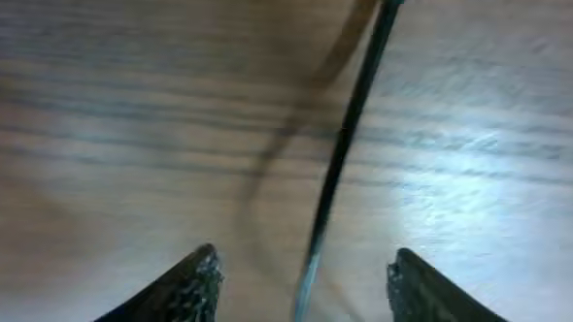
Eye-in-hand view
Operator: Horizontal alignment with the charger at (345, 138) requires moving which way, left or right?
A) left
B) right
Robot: B) right
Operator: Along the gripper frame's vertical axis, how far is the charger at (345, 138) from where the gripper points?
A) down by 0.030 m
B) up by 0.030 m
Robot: B) up by 0.030 m
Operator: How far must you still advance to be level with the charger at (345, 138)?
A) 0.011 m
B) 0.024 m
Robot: B) 0.024 m
